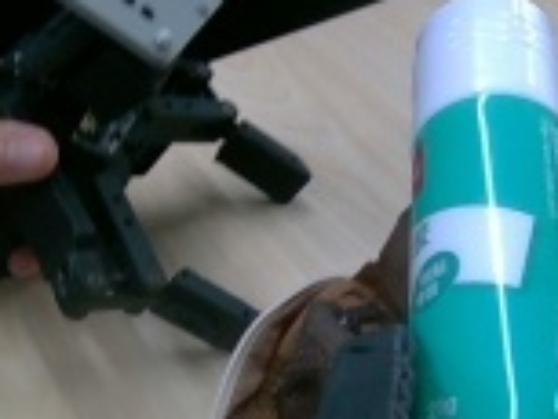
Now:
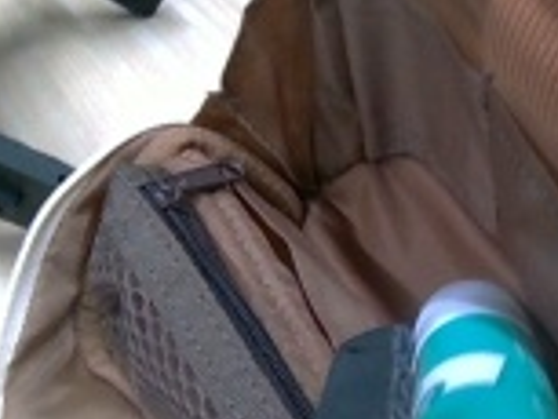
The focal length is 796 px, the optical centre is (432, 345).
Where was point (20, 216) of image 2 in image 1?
[215, 335]
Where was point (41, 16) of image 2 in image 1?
[207, 199]
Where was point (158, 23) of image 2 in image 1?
[292, 209]
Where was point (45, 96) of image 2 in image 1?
[213, 254]
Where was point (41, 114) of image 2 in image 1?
[213, 267]
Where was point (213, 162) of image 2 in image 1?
[365, 303]
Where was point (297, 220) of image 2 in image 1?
hidden
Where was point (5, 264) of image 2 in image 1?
[193, 369]
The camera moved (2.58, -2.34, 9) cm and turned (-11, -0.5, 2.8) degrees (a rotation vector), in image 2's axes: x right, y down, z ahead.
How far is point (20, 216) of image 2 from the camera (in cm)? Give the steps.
Same point in image 1: (215, 335)
Lens distortion: small
Without the rotation = (215, 335) rotated by (11, 0.5, -2.8) degrees = (214, 191)
Parallax in x = 214 - 20 = 194 px
Pixels from centre = 214 - 432 = -218 px
Depth = (focal length * move right - pixels from centre * move ahead) / parallax = (796 * 2.58 - (-218) * 9) / 194 = (2053.68 - (-1962)) / 194 = 4015.68 / 194 = 20.7 cm
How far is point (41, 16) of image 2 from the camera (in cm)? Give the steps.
Same point in image 1: (207, 199)
Lens distortion: small
Without the rotation = (207, 199) rotated by (11, 0.5, -2.8) degrees = (191, 46)
Parallax in x = 191 - 41 = 150 px
Pixels from centre = 191 - 432 = -241 px
Depth = (focal length * move right - pixels from centre * move ahead) / parallax = (796 * 2.58 - (-241) * 9) / 150 = (2053.68 - (-2169)) / 150 = 4222.68 / 150 = 28.2 cm
